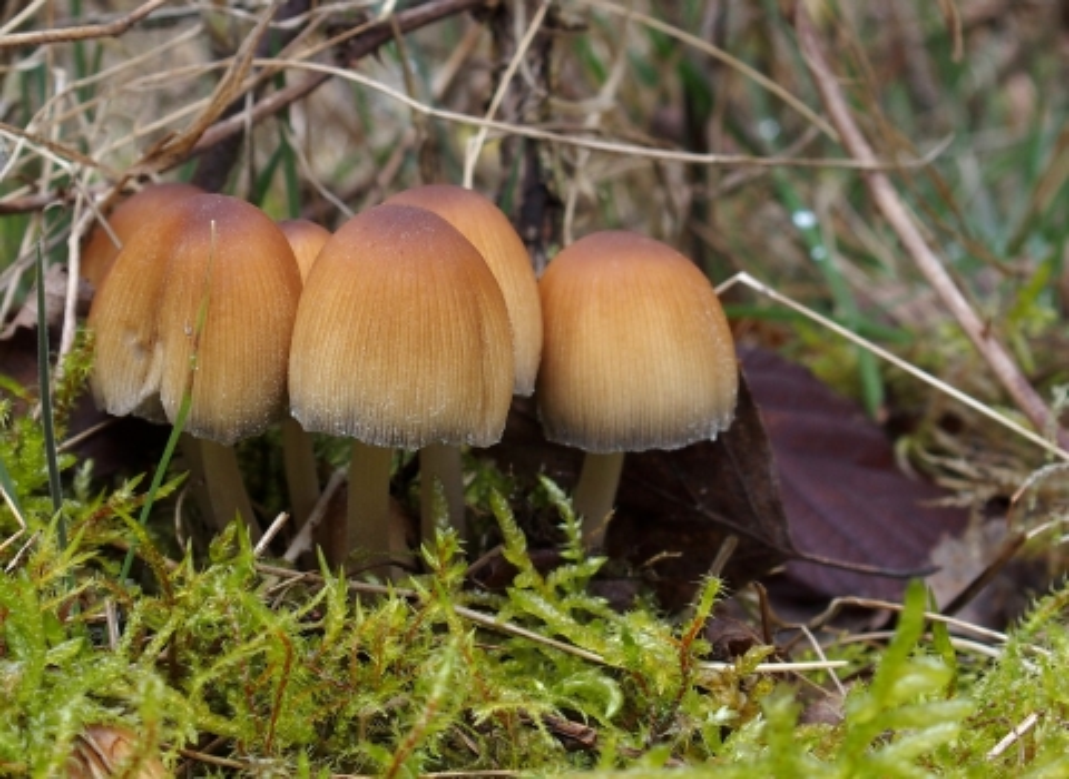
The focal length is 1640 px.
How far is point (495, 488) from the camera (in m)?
0.223
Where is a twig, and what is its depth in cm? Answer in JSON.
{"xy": [609, 148], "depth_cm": 25.0}
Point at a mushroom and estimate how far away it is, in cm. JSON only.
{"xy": [397, 352], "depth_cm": 17.9}
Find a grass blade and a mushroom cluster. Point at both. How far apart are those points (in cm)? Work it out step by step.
Grass blade: at (47, 403), depth ~ 18.3 cm
Mushroom cluster: at (399, 346), depth ~ 17.9 cm
Gap in the image plane ~ 4.0 cm
Depth gap = 18.3 - 17.9 = 0.4 cm
Straight-line distance = sqrt(gap in the image plane**2 + depth gap**2) = sqrt(4.0**2 + 0.4**2) = 4.0 cm
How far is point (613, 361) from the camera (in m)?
0.195
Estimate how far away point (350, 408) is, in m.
0.179
